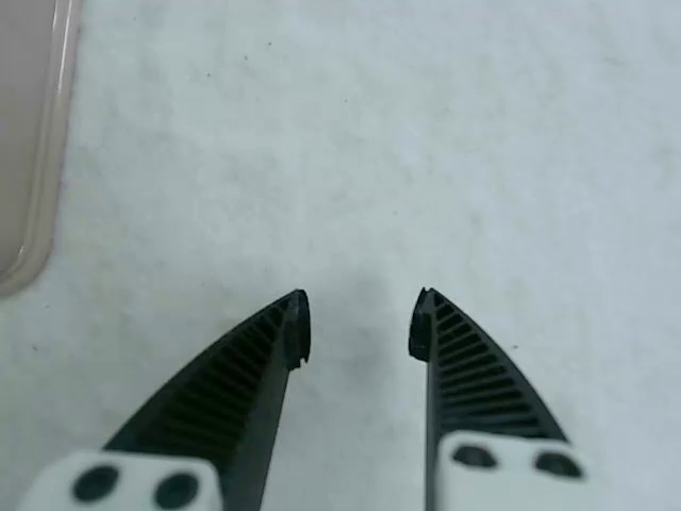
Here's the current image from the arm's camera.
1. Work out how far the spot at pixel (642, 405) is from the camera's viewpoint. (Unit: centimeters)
22.4 cm.
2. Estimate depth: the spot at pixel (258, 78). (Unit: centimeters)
21.4 cm.
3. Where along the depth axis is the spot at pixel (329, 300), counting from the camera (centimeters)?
21.2 cm.
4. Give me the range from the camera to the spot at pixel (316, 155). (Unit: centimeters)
21.7 cm.
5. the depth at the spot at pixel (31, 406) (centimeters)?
19.1 cm.
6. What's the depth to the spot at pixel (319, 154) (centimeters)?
21.7 cm.
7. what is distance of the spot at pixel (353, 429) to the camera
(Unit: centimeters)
20.8 cm.
